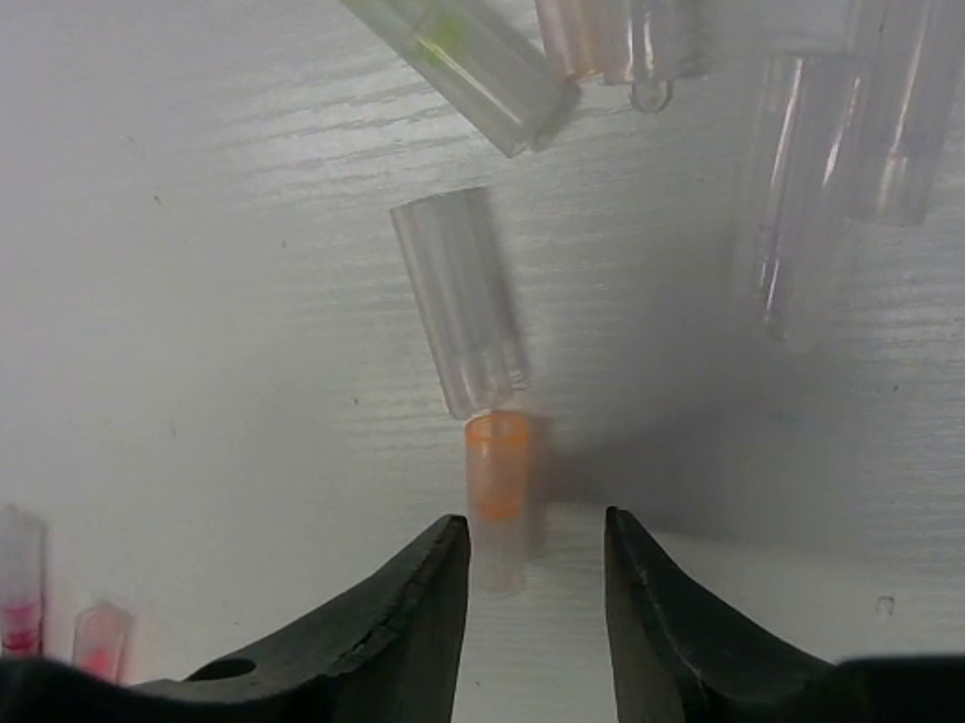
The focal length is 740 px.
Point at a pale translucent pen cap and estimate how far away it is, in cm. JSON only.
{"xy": [447, 232], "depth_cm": 13.7}
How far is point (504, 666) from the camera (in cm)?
18.3
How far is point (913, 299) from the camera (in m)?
0.121
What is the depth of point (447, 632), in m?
0.122
